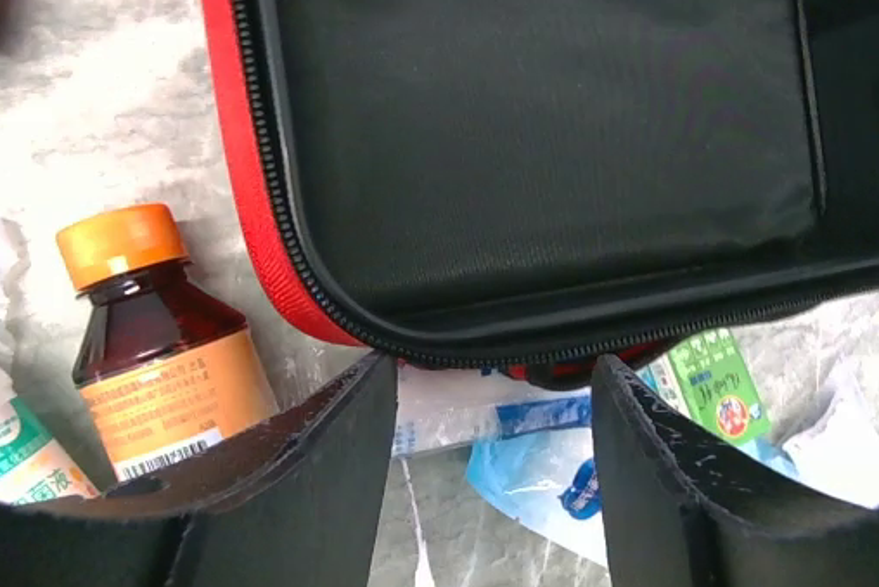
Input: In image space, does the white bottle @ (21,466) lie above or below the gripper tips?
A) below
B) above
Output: A) below
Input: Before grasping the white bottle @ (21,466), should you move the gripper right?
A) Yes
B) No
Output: B) No
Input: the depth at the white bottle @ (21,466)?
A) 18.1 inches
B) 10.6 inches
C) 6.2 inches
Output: C) 6.2 inches
